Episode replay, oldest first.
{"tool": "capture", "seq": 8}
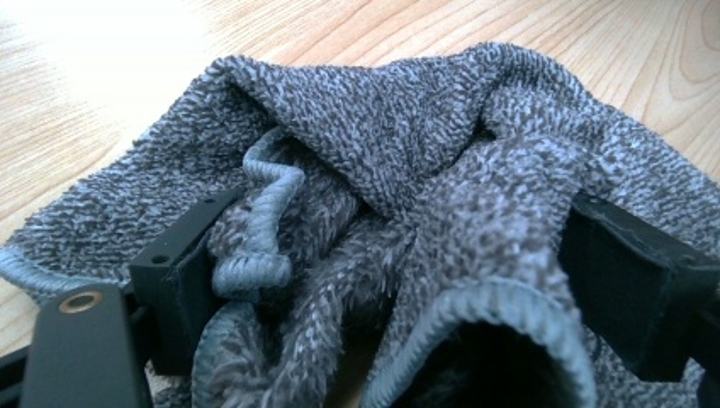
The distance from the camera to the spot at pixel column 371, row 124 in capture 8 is 97 millimetres.
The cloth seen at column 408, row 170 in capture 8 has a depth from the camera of 98 millimetres.
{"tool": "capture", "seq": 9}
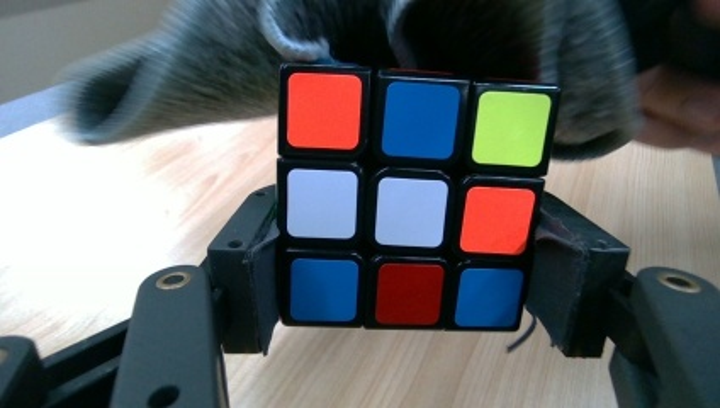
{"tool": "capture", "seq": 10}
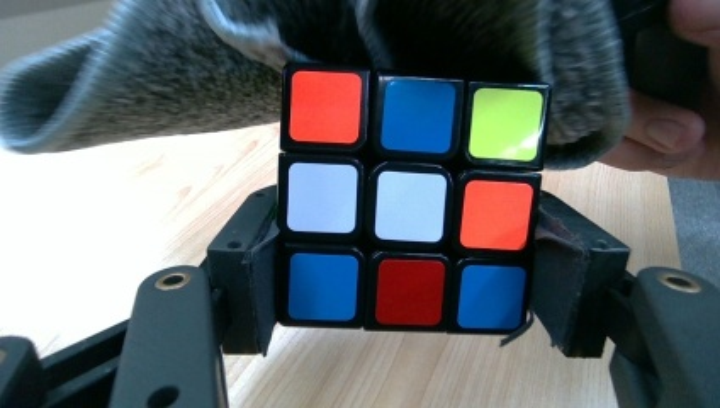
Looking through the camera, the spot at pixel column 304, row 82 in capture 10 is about 80 millimetres away.
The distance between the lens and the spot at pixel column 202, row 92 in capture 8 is 93 millimetres.
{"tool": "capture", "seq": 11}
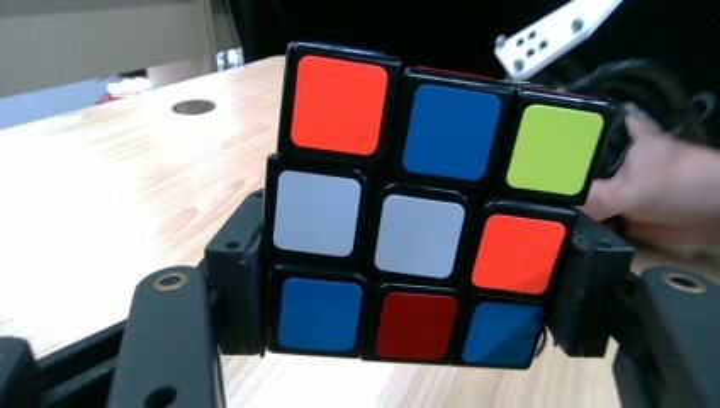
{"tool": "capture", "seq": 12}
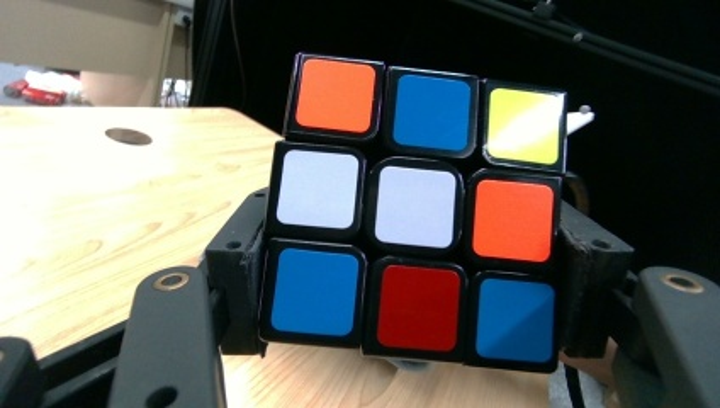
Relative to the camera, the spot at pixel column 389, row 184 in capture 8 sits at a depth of 96 millimetres.
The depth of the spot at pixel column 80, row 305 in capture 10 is 219 millimetres.
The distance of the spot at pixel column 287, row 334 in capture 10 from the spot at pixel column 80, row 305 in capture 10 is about 129 millimetres.
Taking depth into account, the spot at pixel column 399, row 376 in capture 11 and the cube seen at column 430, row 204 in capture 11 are 137 millimetres apart.
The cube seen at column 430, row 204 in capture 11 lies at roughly 76 millimetres from the camera.
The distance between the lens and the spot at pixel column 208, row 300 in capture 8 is 74 millimetres.
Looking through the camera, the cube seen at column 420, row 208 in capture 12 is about 81 millimetres away.
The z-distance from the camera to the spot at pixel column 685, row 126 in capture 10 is 133 millimetres.
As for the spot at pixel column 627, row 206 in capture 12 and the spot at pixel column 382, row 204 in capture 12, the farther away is the spot at pixel column 627, row 206 in capture 12.
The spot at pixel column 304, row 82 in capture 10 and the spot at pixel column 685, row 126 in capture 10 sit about 141 millimetres from each other.
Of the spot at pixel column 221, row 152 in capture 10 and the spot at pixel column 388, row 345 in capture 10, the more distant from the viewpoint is the spot at pixel column 221, row 152 in capture 10.
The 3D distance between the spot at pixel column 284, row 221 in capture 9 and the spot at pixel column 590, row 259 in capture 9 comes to 63 millimetres.
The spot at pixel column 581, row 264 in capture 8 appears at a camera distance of 81 millimetres.
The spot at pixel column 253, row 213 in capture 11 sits 91 millimetres from the camera.
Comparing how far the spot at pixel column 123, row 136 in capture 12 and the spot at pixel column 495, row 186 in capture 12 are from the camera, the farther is the spot at pixel column 123, row 136 in capture 12.
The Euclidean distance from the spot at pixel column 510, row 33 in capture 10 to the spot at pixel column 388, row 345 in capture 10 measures 161 millimetres.
